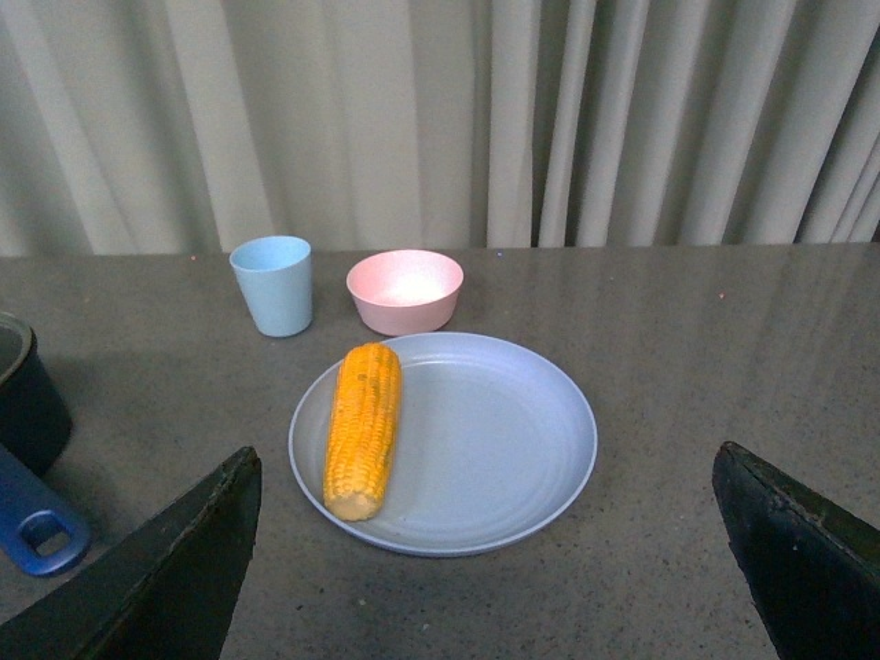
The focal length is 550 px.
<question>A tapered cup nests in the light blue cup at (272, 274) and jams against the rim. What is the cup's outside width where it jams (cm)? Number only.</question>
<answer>7</answer>
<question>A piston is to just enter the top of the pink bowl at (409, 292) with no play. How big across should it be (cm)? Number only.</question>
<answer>11</answer>
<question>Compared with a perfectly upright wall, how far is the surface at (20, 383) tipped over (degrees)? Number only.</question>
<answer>5</answer>
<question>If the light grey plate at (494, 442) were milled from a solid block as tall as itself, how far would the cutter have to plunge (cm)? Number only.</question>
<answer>2</answer>
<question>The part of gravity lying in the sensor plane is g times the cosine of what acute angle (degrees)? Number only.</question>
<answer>33</answer>
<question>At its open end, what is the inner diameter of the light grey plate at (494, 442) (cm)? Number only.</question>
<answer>21</answer>
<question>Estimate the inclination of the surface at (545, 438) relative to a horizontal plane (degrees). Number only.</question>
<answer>15</answer>
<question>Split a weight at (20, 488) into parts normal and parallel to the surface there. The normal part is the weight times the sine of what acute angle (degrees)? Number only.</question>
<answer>63</answer>
